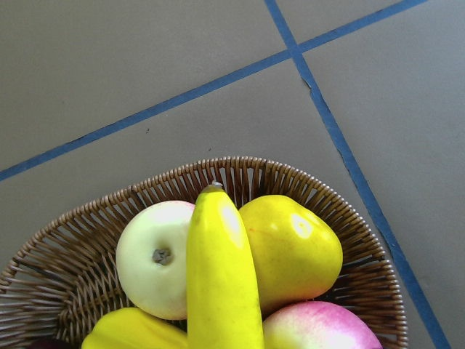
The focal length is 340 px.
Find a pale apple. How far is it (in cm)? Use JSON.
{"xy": [150, 250], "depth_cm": 21.5}
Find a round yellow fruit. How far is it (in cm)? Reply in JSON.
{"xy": [296, 249], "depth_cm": 20.2}
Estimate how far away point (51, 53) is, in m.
0.362
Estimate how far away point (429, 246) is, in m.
0.266
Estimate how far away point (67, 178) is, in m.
0.325
